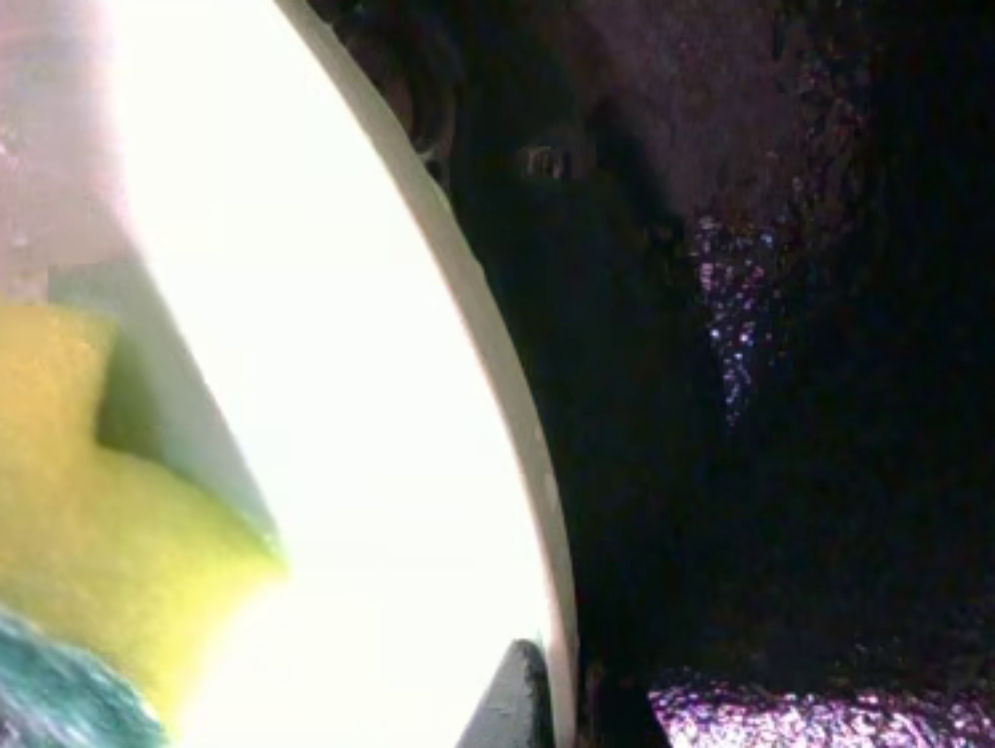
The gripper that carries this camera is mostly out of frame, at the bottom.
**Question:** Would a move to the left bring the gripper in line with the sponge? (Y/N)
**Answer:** Y.

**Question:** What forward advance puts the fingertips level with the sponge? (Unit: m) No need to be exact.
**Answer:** Approximately 0.01 m.

